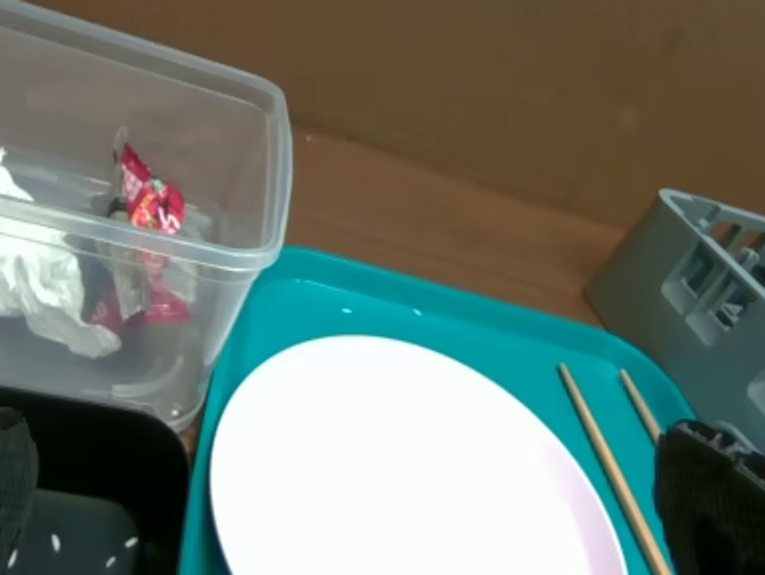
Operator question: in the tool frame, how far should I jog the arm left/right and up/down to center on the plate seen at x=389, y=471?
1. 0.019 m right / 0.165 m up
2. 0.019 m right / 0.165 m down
2.

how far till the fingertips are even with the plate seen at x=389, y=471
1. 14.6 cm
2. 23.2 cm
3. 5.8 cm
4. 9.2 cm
1.

